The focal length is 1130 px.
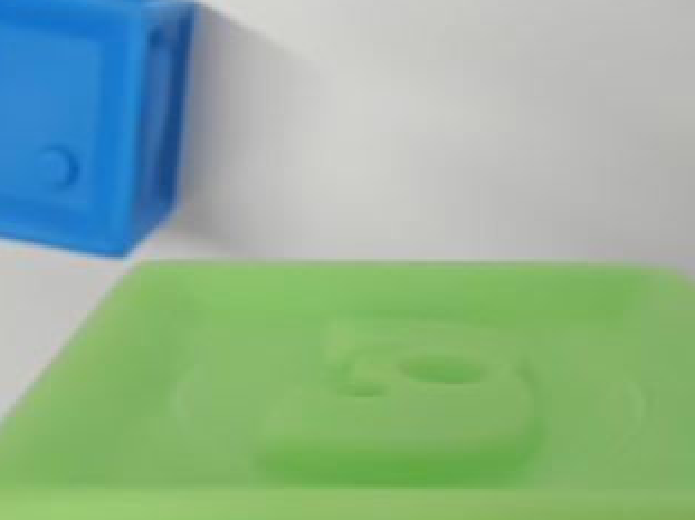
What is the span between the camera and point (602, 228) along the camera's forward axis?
28.8 centimetres

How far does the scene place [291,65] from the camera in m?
0.284

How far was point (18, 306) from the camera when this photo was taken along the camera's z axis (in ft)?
0.996

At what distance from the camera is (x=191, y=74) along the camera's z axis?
286 mm

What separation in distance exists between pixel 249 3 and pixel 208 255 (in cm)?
6.4

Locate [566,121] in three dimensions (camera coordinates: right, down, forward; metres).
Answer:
(0.055, -0.035, 0.282)

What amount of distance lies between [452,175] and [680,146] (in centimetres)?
5.8

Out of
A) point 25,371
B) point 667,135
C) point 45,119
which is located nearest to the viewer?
point 45,119

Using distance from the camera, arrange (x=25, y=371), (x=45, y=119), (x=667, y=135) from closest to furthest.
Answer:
(x=45, y=119) < (x=667, y=135) < (x=25, y=371)

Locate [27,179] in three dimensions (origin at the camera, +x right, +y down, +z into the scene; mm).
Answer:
(-67, -17, 246)

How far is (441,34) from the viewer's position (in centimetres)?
28.0

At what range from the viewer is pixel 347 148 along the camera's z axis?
11.33 inches

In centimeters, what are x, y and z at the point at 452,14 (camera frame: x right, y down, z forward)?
(2.6, -6.0, 27.8)

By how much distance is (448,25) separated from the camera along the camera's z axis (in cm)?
27.9

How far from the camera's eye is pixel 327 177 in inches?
11.41

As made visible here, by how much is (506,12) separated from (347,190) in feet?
0.194

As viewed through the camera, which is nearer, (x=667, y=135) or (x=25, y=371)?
(x=667, y=135)

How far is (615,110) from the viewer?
28.0 centimetres

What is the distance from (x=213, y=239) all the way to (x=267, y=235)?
1.4 cm

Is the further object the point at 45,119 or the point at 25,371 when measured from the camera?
the point at 25,371

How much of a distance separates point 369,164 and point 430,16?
0.128ft
